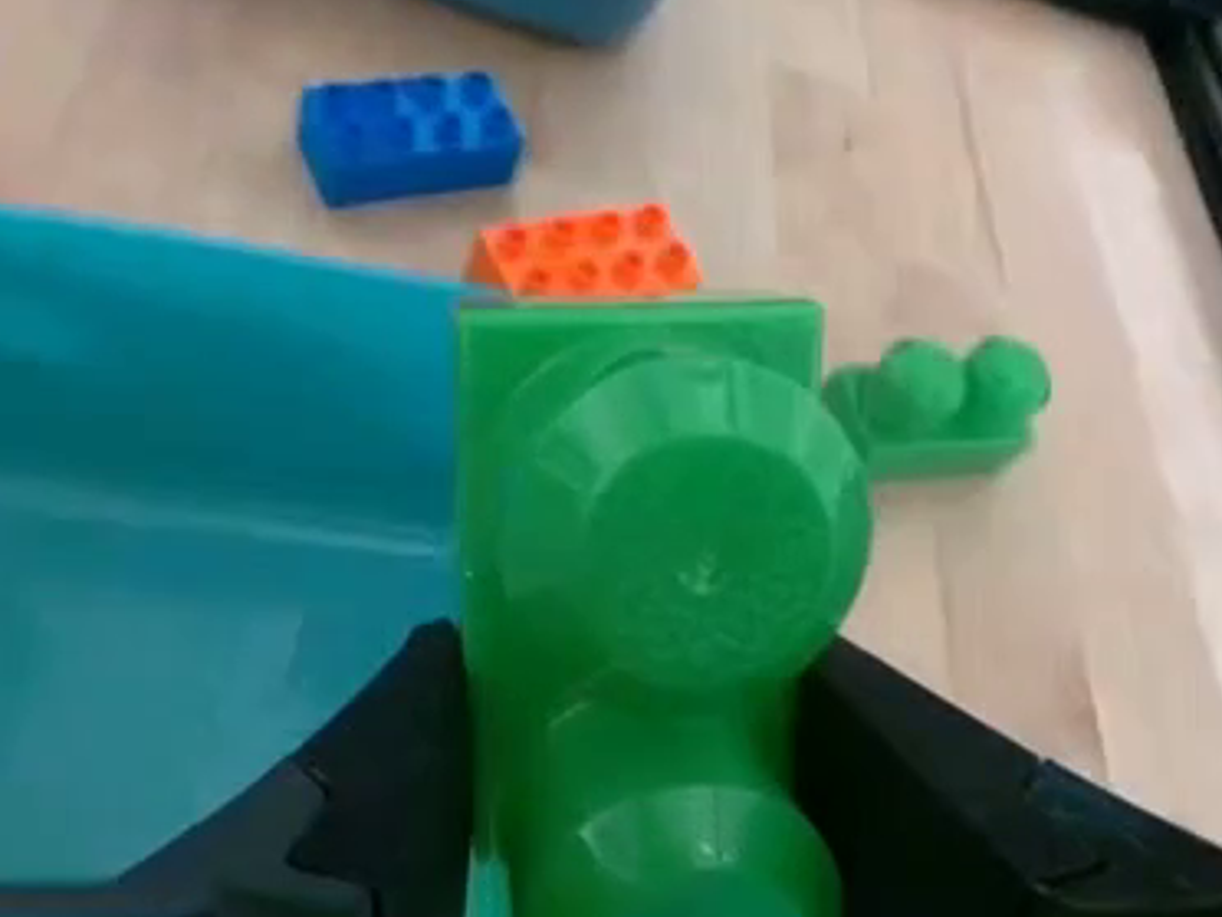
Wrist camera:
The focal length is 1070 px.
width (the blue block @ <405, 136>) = 4 centimetres
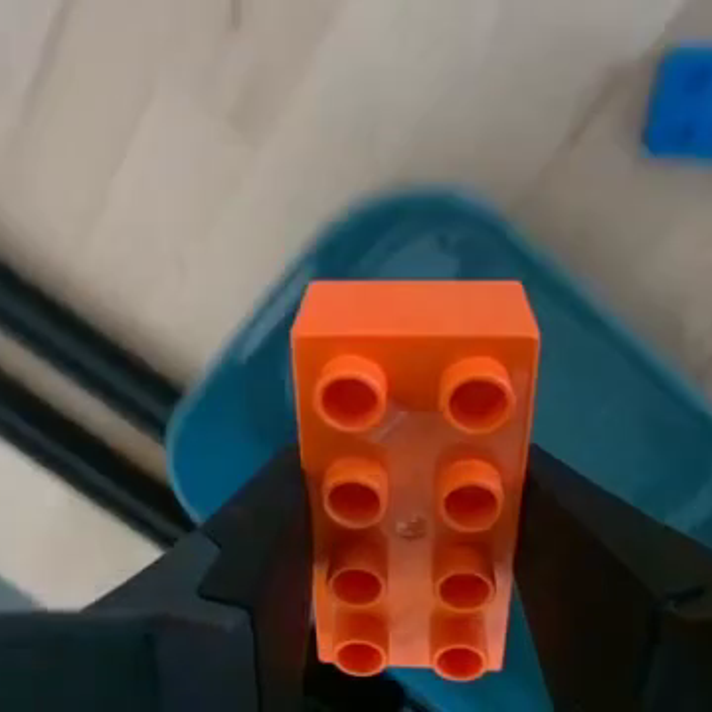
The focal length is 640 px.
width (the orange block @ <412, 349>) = 3 centimetres
